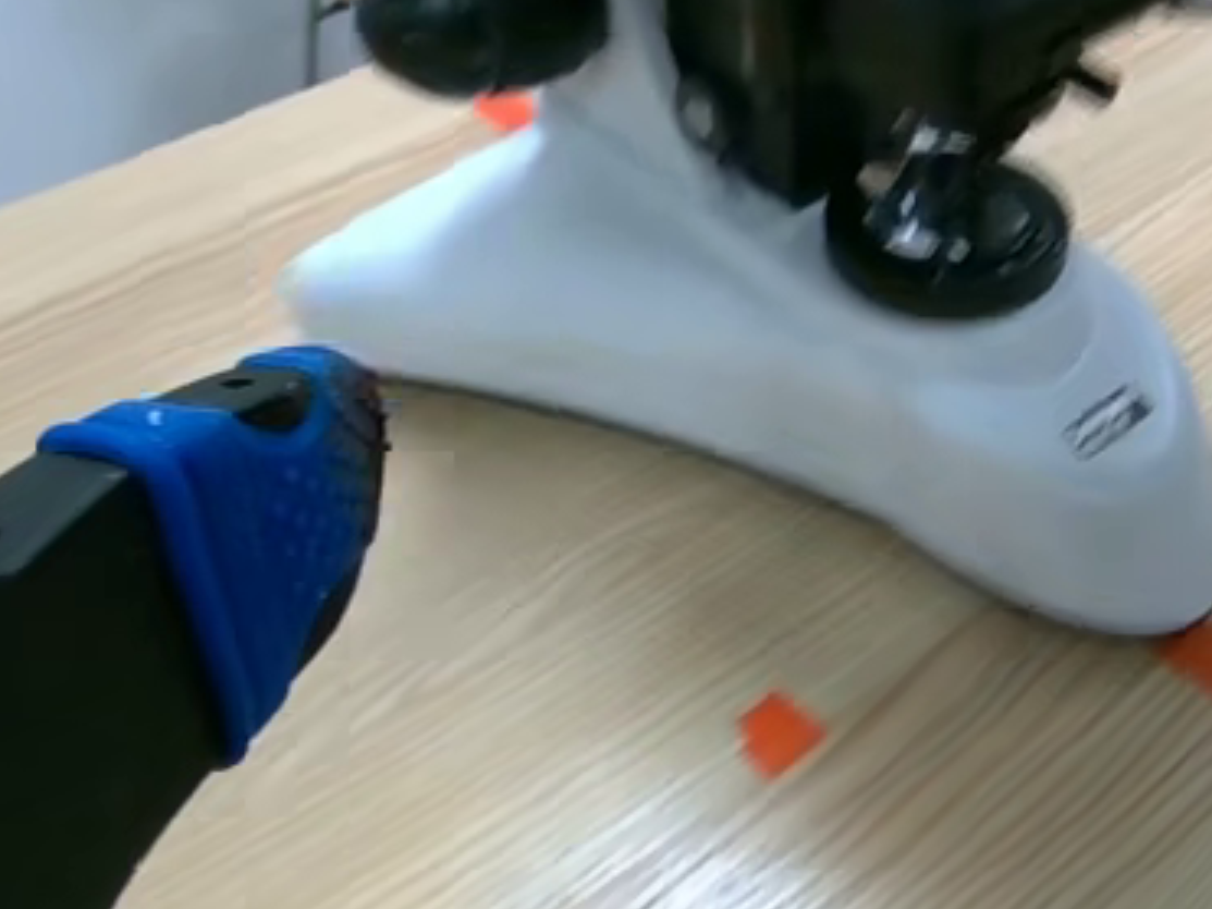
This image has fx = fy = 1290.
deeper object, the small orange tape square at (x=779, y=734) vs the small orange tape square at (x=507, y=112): small orange tape square at (x=507, y=112)
